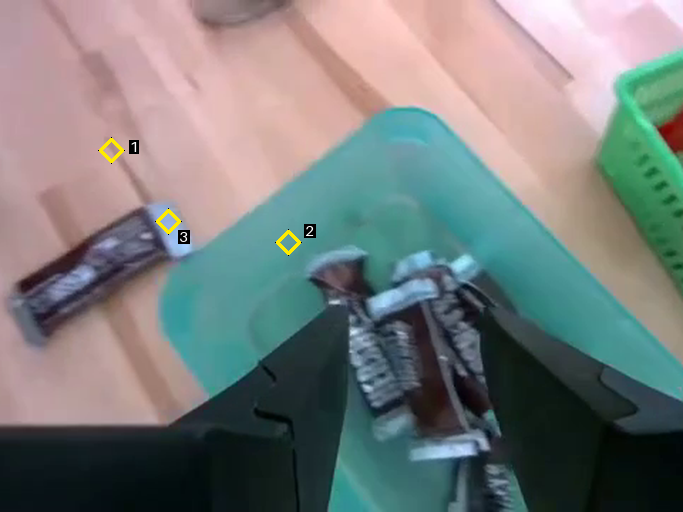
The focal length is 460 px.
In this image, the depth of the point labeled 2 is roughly 22 cm.
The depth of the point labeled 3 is 24 cm.
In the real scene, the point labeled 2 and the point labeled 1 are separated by 12 cm, point to point.
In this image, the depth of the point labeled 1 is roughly 26 cm.
